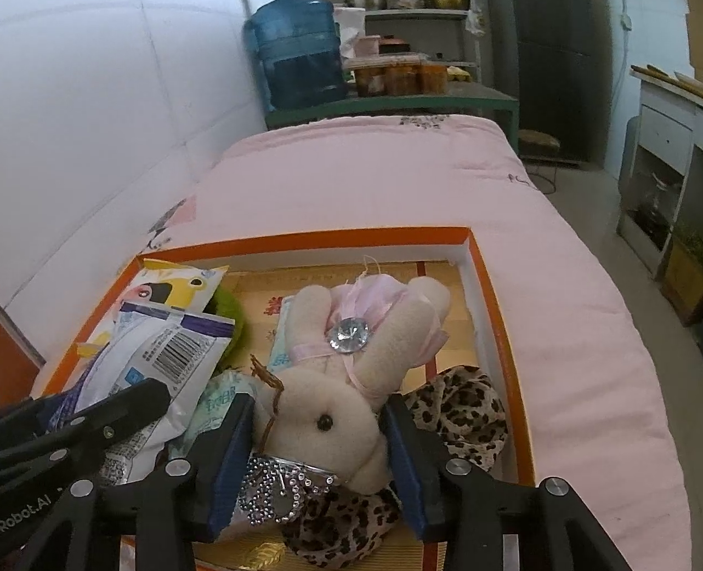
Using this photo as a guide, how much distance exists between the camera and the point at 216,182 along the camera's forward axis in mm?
483

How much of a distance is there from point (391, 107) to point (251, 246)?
0.85 metres

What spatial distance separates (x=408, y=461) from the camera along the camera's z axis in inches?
3.14

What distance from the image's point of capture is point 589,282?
0.749 ft

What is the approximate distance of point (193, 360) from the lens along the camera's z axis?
0.14 meters

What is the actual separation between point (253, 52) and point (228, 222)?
0.84 metres

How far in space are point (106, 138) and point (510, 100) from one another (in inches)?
40.88

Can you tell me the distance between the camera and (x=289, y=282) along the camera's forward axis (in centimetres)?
25.6

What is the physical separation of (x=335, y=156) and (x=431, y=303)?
1.337 ft

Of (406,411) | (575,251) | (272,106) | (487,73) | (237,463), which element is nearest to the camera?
(237,463)

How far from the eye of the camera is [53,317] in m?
0.25

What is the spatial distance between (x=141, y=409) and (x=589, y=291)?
299 millimetres

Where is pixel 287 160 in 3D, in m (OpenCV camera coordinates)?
(-0.096, -0.195, 0.494)

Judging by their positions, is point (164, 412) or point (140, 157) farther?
point (140, 157)

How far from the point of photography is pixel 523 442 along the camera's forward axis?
4.54 inches

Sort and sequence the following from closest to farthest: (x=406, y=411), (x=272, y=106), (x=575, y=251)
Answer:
(x=406, y=411)
(x=575, y=251)
(x=272, y=106)

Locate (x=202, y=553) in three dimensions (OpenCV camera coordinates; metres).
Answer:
(-0.068, 0.126, 0.110)

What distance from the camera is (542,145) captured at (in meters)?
1.39

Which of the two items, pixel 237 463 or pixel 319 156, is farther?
pixel 319 156

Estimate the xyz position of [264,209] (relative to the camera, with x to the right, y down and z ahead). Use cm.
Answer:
(-9.9, -8.9, 37.4)

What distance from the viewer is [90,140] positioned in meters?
0.30

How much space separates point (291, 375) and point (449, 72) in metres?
1.52

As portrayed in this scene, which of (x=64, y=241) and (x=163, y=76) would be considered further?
(x=163, y=76)
